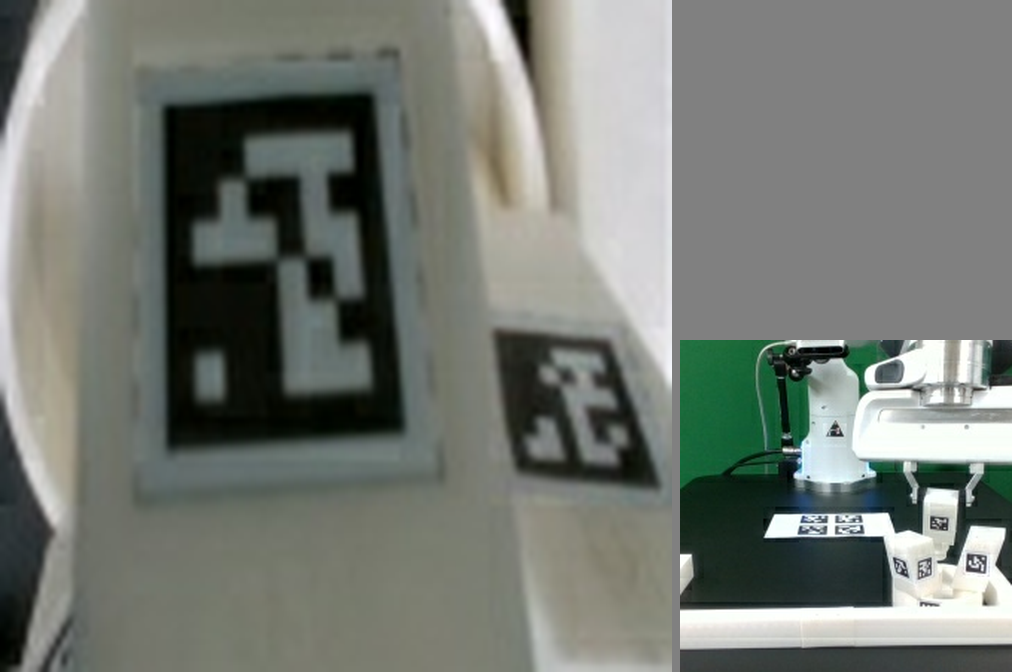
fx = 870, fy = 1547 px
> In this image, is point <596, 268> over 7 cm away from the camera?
yes
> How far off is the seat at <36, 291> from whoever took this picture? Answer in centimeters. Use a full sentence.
The depth of the seat at <36, 291> is 16.6 cm.
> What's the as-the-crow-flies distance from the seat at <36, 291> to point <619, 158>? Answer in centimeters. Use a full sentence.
The actual distance between the seat at <36, 291> and point <619, 158> is close to 10.8 cm.
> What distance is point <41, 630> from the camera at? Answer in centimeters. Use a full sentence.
Point <41, 630> has a depth from the camera of 16.3 cm.
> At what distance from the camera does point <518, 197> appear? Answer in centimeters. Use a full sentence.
In camera coordinates, point <518, 197> has a depth of 16.1 cm.
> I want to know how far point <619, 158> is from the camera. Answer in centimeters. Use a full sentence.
The range from the camera to point <619, 158> is 15.9 cm.
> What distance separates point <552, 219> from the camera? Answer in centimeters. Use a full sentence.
In camera coordinates, point <552, 219> has a depth of 15.8 cm.
